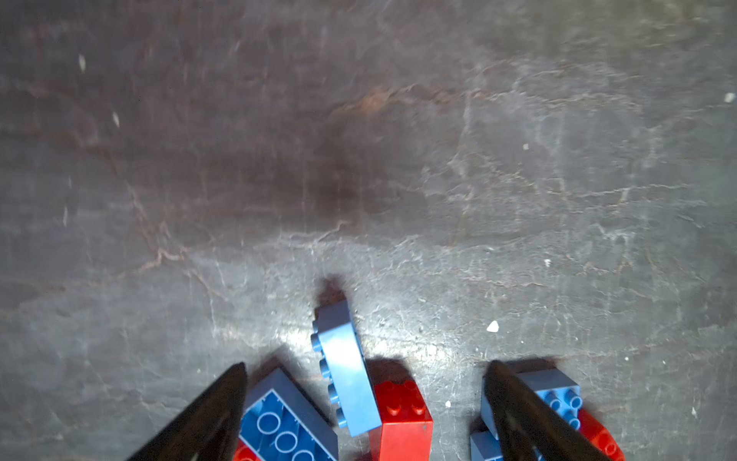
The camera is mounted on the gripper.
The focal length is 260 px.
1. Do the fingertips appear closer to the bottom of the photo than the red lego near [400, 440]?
No.
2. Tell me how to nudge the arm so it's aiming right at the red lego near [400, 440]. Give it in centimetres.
Right: 2.2cm, then down: 9.0cm.
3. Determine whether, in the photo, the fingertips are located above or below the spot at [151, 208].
Below.
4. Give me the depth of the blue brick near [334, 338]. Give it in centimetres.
About 14.1cm.
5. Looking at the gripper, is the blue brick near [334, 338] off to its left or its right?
Left.
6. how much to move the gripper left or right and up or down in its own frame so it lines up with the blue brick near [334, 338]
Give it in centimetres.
Left: 1.6cm, then down: 2.6cm.
